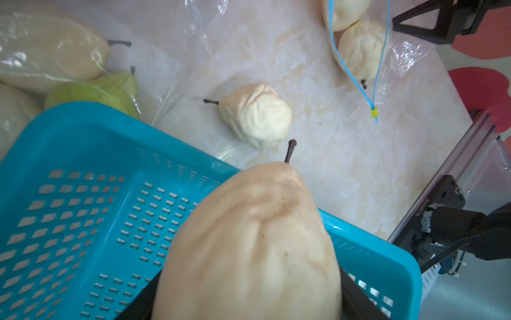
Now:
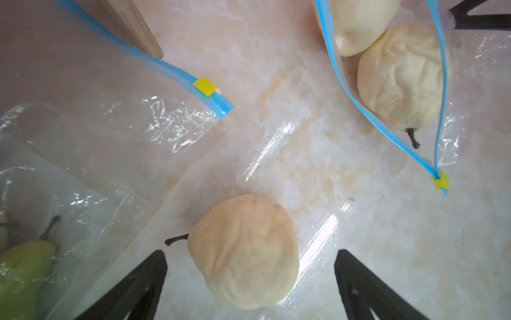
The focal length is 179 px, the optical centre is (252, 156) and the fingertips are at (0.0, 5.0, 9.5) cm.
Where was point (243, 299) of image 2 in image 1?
[258, 126]
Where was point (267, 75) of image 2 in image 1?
[283, 26]
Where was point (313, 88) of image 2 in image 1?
[310, 46]
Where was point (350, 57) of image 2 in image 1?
[337, 32]
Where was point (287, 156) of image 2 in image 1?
[286, 82]
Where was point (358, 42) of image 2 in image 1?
[343, 21]
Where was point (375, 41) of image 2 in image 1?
[352, 24]
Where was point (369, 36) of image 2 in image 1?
[349, 18]
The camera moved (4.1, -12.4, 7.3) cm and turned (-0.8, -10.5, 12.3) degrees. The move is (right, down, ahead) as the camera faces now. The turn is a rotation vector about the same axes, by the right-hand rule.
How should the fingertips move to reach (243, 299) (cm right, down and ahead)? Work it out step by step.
Same point in image 1: (258, 126)
Lens distortion: small
Corrected for the turn = (258, 126) rotated by (0.8, 10.5, -12.3) degrees = (284, 119)
Parallax in y = 119 − 299 = -180 px
Pixels from centre = 119 − 156 = -37 px
Depth = (focal length × move down − pixels from centre × move ahead) / parallax = (179 × (-12.4) − (-37) × 7.3) / (-180) = (-2219.6 − (-270.1)) / (-180) = -1949.5 / (-180) = 10.8 cm
Right of the camera ≈ -0.5 cm
Down from the camera ≈ 8.1 cm
From the fingertips = (right, down, depth) − fingertips = (-0.5, 8.1, 10.8) − (0.0, 5.0, 9.5) = (-0.5, 3.1, 1.3) cm
Between the fingers? no
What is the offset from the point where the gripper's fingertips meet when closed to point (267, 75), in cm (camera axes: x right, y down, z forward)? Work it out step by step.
Same point in image 1: (283, 26)
Lens distortion: small, but non-square pixels can throw off triangulation
Estimated depth ≈ 19.4 cm
Right of the camera ≈ 1.7 cm
Down from the camera ≈ -8.2 cm
From the fingertips = (right, down, depth) − fingertips = (1.7, -8.2, 19.4) − (0.0, 5.0, 9.5) = (1.7, -13.2, 9.9) cm
Between the fingers? no
